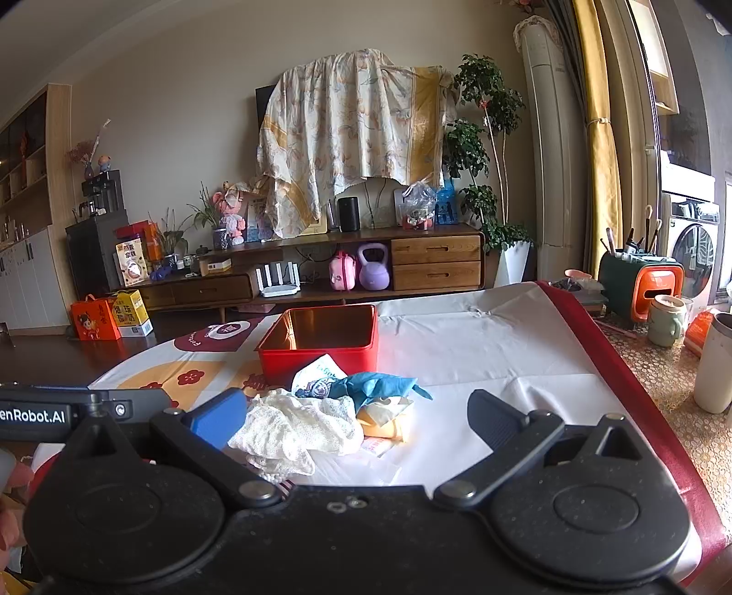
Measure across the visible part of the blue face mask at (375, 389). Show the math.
Real span ≈ 10.3 cm
Opposite edges: (329, 397), (415, 383)
Apparent span = √((415 - 329)² + (397 - 383)²) = 87 px
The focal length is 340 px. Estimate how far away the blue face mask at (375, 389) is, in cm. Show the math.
Depth = focal length × real span / apparent span = 340 × 10.3 / 87 = 40.3 cm
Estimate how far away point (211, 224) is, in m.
2.086
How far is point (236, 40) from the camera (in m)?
1.635
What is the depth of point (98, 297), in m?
1.987
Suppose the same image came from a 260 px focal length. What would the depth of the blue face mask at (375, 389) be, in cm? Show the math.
Depth = focal length × real span / apparent span = 260 × 10.3 / 87 = 30.8 cm
